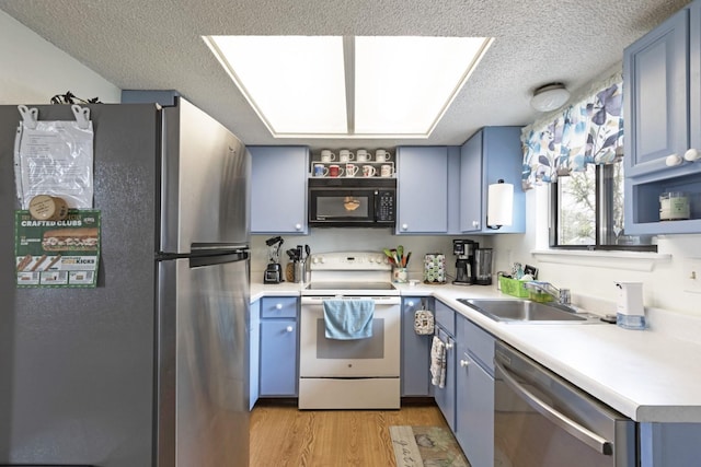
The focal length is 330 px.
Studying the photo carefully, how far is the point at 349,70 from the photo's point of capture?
5.23ft

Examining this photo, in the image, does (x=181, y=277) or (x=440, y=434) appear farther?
(x=440, y=434)

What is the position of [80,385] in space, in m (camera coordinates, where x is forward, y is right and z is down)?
(0.89, -0.72, 0.40)

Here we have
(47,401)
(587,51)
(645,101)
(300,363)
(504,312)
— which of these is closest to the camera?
(47,401)

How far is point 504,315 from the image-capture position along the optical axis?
6.57ft

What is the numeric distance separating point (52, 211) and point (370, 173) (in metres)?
2.21

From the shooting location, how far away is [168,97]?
1.80 m

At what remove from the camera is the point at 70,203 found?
0.90m

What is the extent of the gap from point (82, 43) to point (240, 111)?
2.67 ft

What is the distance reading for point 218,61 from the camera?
1.50 m

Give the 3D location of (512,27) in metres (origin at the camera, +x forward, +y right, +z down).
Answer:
(1.24, 0.60, -0.77)

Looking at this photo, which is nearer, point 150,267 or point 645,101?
point 150,267

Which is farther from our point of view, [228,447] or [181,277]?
[228,447]

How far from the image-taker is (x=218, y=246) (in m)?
1.13

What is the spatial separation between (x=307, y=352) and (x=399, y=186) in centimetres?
150

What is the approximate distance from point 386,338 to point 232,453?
1389mm

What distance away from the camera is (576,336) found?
4.05 feet

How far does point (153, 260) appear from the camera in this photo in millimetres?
902

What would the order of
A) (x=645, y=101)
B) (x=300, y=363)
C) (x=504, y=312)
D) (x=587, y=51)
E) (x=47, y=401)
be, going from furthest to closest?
(x=300, y=363) → (x=504, y=312) → (x=587, y=51) → (x=645, y=101) → (x=47, y=401)

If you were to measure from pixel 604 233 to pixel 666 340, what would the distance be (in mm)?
727

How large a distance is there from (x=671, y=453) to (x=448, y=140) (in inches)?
89.1

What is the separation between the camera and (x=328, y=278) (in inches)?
120

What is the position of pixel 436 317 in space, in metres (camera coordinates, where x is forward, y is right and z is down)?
(2.38, 0.62, 0.60)
